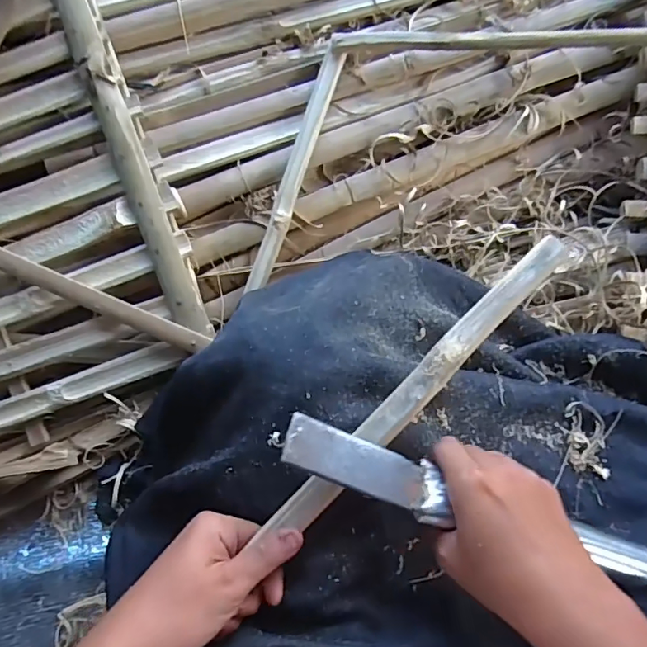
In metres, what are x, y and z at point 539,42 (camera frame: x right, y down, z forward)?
(0.220, -0.287, 0.516)

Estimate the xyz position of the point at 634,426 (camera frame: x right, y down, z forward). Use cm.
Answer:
(26.4, 8.7, 43.0)

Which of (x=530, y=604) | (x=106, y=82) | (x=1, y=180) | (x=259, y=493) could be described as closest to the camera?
(x=530, y=604)

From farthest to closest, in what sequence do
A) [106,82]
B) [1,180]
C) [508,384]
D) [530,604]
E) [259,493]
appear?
[1,180] > [106,82] > [508,384] > [259,493] > [530,604]

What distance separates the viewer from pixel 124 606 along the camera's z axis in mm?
302

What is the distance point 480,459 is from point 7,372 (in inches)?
19.08

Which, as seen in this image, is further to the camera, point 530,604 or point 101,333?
point 101,333

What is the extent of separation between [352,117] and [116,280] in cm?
30.2

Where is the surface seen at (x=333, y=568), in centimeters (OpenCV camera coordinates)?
(0.7, 16.1, 33.2)

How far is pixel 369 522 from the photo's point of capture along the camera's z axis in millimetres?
341

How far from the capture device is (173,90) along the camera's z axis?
54.5cm

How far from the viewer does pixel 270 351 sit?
1.188 ft

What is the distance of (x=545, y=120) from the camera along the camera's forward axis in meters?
0.530

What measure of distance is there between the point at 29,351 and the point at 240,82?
366 mm

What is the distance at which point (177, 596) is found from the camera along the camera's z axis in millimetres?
297

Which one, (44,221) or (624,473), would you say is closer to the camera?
(624,473)

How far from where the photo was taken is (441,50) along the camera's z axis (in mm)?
522

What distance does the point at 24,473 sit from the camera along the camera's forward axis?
0.534 metres

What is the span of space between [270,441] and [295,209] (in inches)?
10.89

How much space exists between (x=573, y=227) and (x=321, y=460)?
38.6 cm

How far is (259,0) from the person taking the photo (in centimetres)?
53.9

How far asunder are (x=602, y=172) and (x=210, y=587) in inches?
21.44

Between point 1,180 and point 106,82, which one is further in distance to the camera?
point 1,180
